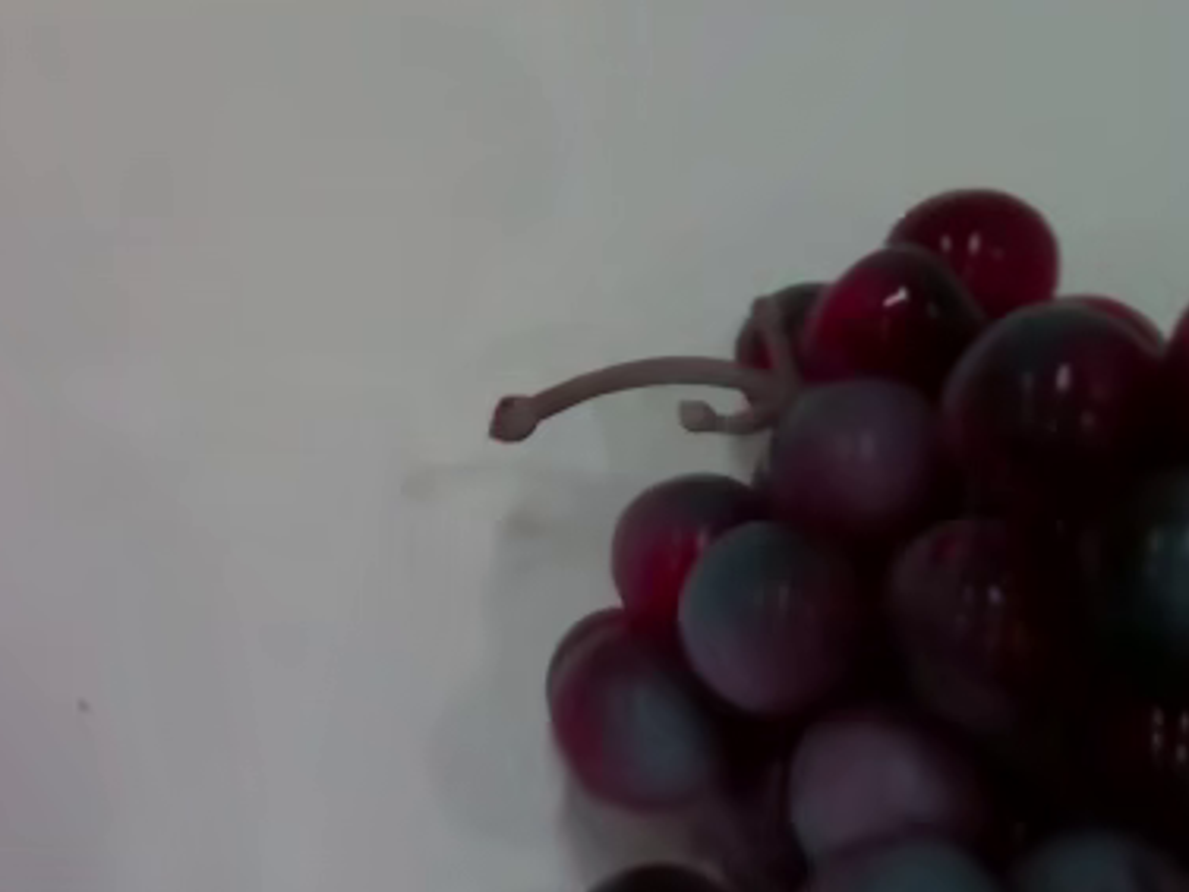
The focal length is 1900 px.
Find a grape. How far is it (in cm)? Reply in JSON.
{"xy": [774, 606], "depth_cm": 18.6}
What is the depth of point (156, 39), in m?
0.308
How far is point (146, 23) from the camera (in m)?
0.311
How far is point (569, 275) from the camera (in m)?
0.275
